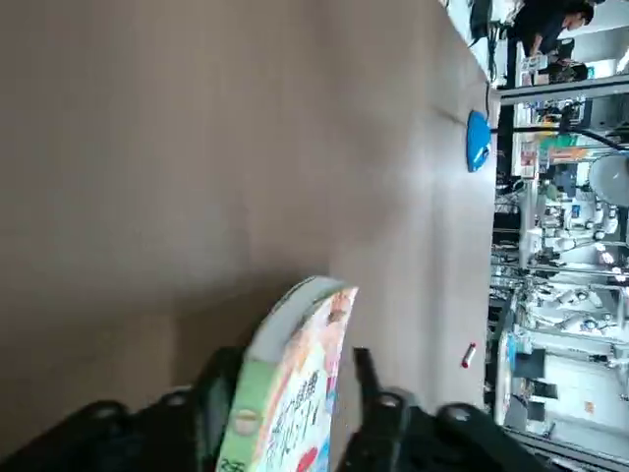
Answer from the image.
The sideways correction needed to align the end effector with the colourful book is 0.007 m to the left.
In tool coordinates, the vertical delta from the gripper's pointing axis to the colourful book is 0.024 m down.
